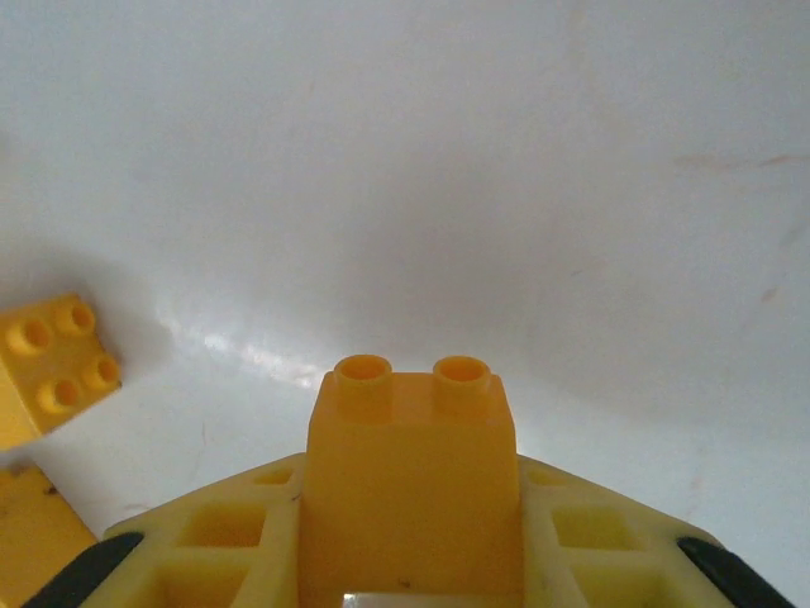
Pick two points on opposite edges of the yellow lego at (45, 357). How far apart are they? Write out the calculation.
Actual span ~ 3.0 cm
Edges: (31, 306), (63, 422)
Span in pixels = sqrt((63 - 31)**2 + (422 - 306)**2) = 120 px
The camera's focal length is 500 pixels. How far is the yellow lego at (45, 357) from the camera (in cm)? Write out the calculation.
Depth = focal length * actual span / span in pixels = 500 * 3.0 / 120 = 12.5 cm
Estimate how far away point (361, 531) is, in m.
0.07
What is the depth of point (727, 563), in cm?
5.6
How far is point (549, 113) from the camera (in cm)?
12.4
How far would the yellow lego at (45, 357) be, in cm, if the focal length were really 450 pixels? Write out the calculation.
Depth = focal length * actual span / span in pixels = 450 * 3.0 / 120 = 11.2 cm
